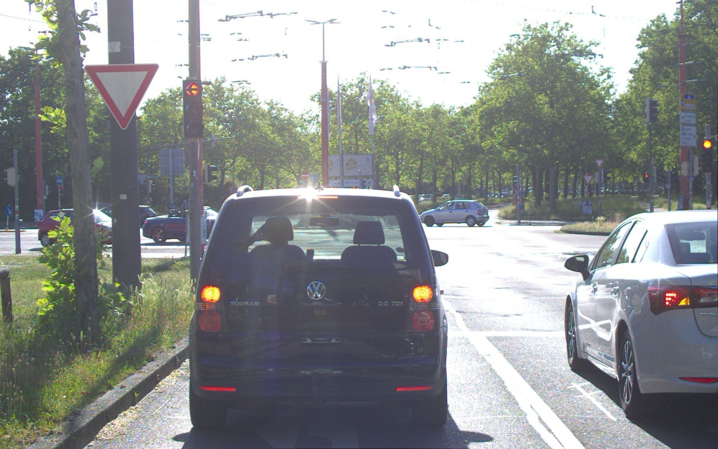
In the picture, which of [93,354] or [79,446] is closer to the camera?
[79,446]

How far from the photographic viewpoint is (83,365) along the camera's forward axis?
1051 cm

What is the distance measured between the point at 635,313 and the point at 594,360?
2336 millimetres

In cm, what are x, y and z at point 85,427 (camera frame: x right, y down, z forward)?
(-171, 130, 808)

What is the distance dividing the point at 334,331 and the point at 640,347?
2.19 m

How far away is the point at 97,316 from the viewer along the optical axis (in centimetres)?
1252

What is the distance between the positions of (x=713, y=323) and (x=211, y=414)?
328cm

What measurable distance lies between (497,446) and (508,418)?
3.62ft

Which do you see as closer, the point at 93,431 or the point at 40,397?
the point at 93,431

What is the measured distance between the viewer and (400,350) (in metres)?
7.98

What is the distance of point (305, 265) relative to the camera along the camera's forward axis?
980 centimetres

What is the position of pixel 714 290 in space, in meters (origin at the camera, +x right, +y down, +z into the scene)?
(2.29, 0.45, 8.21)

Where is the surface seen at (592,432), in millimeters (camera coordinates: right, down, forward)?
(1576, 1410, 8560)

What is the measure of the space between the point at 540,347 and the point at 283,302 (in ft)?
21.0

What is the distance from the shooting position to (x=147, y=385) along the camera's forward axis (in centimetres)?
991

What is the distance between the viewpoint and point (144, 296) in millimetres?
14190

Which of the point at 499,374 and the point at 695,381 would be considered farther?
the point at 499,374

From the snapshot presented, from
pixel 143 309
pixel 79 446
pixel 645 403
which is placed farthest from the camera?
pixel 143 309

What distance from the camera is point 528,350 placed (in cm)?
1341

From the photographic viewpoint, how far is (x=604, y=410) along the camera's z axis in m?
9.45

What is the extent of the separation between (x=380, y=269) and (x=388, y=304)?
23 centimetres

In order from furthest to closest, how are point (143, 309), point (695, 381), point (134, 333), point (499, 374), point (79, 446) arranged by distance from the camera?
point (143, 309), point (134, 333), point (499, 374), point (695, 381), point (79, 446)

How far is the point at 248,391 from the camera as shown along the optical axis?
7.99 metres
